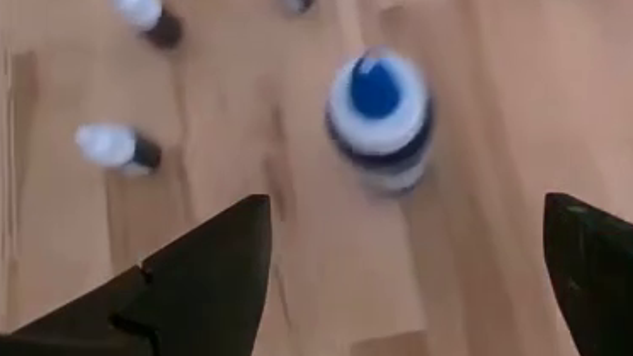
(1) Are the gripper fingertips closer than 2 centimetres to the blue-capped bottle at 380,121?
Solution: nope
